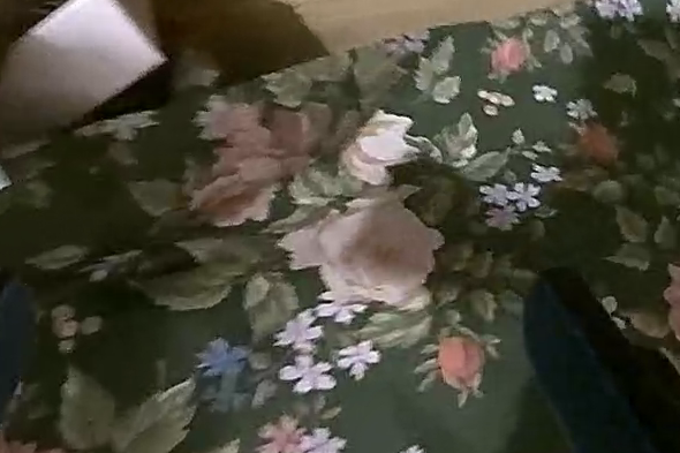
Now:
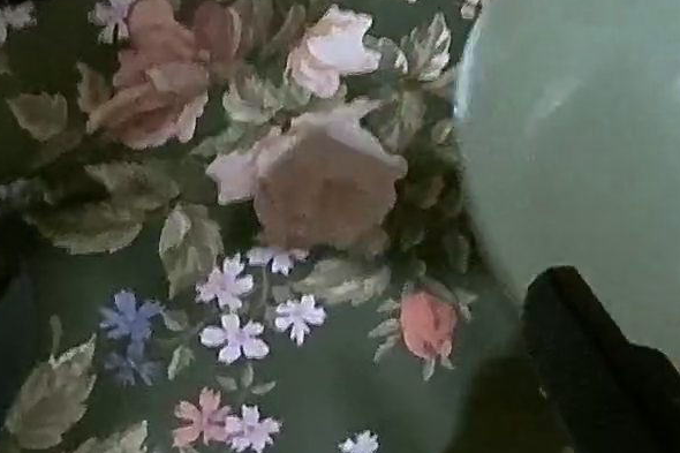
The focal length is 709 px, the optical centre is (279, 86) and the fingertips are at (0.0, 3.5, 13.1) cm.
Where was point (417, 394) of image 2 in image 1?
[453, 417]
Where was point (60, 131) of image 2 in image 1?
[170, 210]
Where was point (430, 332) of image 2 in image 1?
[463, 368]
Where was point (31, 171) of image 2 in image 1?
[140, 243]
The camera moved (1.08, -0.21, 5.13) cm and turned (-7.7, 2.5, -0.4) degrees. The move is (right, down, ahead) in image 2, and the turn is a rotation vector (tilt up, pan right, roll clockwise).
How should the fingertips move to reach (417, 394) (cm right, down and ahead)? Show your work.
Same point in image 1: (453, 417)
Lens distortion: too large to triangulate
Estimated depth ~ 17.2 cm
Right of the camera ~ 3.6 cm
Down from the camera ~ 8.1 cm
From the fingertips = (right, down, depth) - fingertips = (3.6, 8.1, 17.2) - (0.0, 3.5, 13.1) = (3.6, 4.6, 4.1) cm
Is that point where the fingertips would close? no
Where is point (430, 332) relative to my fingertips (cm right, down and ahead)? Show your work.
Same point in image 1: (463, 368)
Lens distortion: too large to triangulate
Estimated depth ~ 18.2 cm
Right of the camera ~ 4.1 cm
Down from the camera ~ 6.7 cm
From the fingertips = (right, down, depth) - fingertips = (4.1, 6.7, 18.2) - (0.0, 3.5, 13.1) = (4.1, 3.2, 5.1) cm
Is that point where the fingertips would close? no
